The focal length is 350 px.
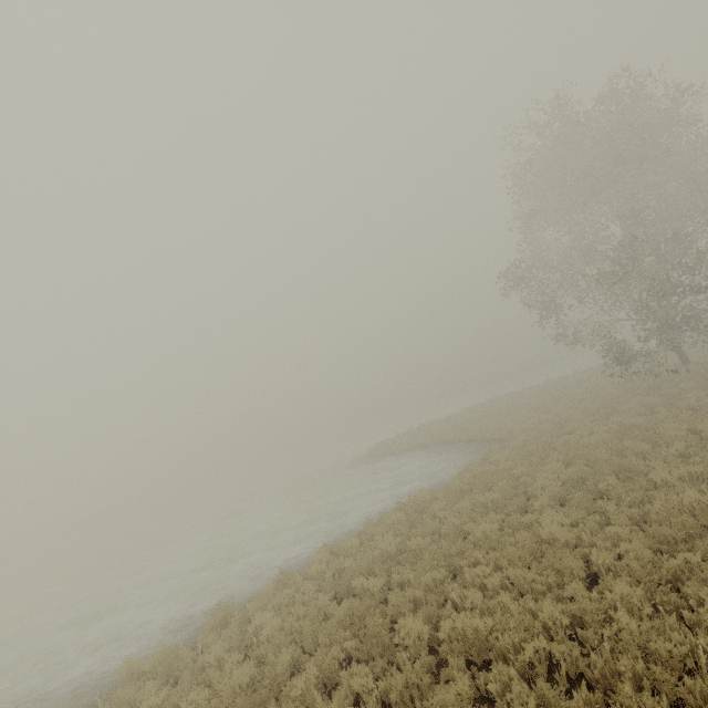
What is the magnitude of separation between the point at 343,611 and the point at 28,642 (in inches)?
615

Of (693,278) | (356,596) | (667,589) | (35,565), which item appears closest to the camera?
(667,589)

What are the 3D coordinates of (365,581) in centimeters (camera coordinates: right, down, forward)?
(28, 552, 859)

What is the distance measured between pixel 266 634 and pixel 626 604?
6937 mm

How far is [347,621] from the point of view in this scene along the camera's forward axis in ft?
24.2

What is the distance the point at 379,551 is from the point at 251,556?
26.7ft

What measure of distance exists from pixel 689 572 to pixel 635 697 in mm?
2912

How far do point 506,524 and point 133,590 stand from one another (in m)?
17.0

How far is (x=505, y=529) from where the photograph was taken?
9273 millimetres

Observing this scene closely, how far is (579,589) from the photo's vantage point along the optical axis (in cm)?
628

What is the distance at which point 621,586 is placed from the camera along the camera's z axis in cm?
561

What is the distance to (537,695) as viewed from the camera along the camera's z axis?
484 cm

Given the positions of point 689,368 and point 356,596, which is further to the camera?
point 689,368

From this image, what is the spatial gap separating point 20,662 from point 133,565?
8.72 meters

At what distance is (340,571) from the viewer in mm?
10312

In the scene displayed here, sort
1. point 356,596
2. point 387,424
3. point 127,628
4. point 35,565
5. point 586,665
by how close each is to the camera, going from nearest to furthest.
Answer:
point 586,665, point 356,596, point 127,628, point 35,565, point 387,424

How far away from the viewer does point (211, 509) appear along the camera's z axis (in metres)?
31.9

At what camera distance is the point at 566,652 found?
16.5 ft

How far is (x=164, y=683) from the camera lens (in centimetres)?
784

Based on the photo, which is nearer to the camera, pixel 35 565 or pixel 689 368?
pixel 689 368

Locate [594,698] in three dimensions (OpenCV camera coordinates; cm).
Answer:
(303, 434, 446)

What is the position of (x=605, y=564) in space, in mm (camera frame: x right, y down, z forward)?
(4799, 4018, 6750)

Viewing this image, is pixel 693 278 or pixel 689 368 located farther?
pixel 689 368
